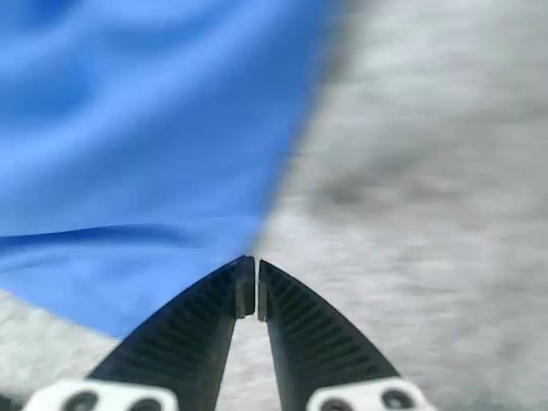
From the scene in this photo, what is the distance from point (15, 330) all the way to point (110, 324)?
5.6 cm

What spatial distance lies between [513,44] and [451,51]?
0.054 ft

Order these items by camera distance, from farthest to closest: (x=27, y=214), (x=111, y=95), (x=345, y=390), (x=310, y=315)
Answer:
(x=27, y=214) → (x=111, y=95) → (x=310, y=315) → (x=345, y=390)

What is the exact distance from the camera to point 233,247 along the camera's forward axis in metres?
0.161

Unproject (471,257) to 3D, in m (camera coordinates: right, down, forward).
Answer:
(0.075, 0.020, 0.155)

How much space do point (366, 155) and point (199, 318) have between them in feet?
0.247

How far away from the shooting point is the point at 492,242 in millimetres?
150

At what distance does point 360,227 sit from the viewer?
0.150 m

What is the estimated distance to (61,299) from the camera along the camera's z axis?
18.8 centimetres

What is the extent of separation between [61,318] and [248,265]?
126 mm

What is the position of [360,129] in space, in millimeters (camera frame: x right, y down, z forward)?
(26, -25, 127)

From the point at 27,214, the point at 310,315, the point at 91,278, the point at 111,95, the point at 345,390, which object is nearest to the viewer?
the point at 345,390

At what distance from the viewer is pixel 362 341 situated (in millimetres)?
93

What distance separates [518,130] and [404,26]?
0.168 feet

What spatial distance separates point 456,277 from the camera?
161mm

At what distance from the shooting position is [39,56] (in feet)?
0.400

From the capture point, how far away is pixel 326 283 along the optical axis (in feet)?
0.556

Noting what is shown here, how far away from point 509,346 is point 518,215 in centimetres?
7.8

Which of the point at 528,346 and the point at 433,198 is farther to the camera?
the point at 528,346

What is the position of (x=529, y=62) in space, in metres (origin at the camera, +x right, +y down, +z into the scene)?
(0.071, -0.041, 0.111)

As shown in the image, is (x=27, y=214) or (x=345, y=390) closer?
(x=345, y=390)

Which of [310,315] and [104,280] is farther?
[104,280]

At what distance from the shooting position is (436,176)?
13.5 cm
